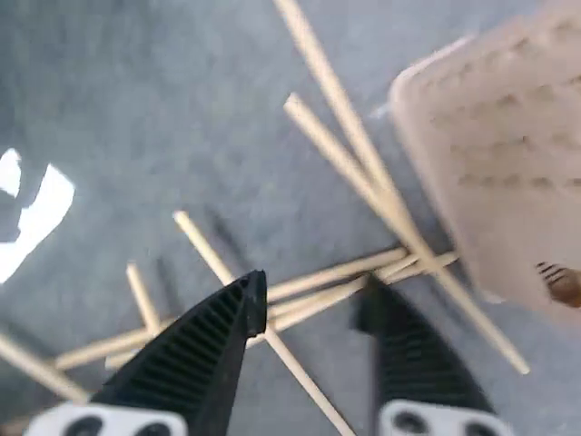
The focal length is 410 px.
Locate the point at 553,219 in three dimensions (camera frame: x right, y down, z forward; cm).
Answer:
(9.3, 0.0, 15.0)

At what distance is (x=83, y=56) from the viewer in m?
0.196

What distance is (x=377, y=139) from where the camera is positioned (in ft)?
0.738

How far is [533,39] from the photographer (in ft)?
0.395

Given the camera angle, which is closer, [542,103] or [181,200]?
[542,103]

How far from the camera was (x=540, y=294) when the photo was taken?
0.606 feet

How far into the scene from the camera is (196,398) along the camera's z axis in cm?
8.3

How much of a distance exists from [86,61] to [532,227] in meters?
0.213

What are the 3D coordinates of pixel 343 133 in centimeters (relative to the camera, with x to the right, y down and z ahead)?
(2.4, -4.6, 22.1)

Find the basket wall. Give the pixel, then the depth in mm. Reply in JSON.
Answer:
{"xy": [508, 154], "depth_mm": 156}

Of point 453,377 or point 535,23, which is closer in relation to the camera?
point 453,377

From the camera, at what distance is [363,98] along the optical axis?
22.2cm

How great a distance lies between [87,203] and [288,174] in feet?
0.328

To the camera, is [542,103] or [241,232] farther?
[241,232]

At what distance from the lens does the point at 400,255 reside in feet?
0.759

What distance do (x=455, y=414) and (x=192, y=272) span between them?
0.161 meters

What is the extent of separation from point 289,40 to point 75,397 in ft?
0.687

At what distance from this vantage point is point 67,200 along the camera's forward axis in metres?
0.198
